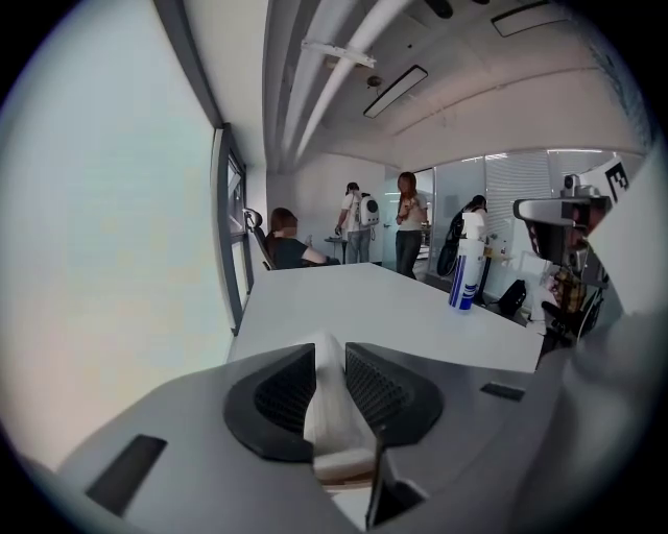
Of the surface at [315, 328] and the surface at [292, 207], the shallower in depth is the surface at [315, 328].
The vector from the surface at [254, 199] to the bottle at [467, 273] has a length of 2.13 m.
The straight-line distance between the surface at [292, 207] and the surface at [333, 165] is 1.25 m.
The z-distance from the camera to the bottle at [467, 273] is 0.30 m.
Comparing the surface at [254, 199] and the surface at [302, 324], the more distant object is the surface at [254, 199].
Measured point to point, the surface at [315, 328] and the surface at [378, 179] are 3.88 m apart.
